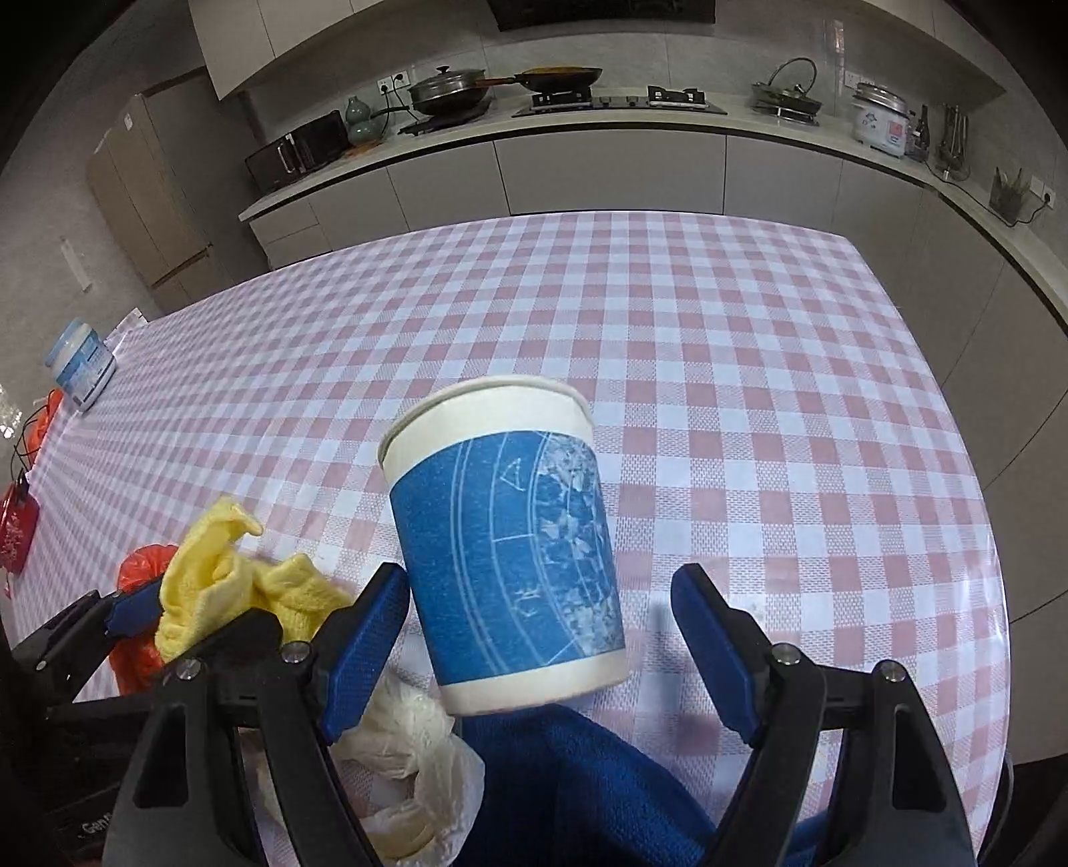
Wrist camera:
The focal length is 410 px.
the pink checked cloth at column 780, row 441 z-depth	16 cm
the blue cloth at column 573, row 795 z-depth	9 cm
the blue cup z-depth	10 cm
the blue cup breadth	6 cm
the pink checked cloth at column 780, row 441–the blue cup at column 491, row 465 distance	13 cm
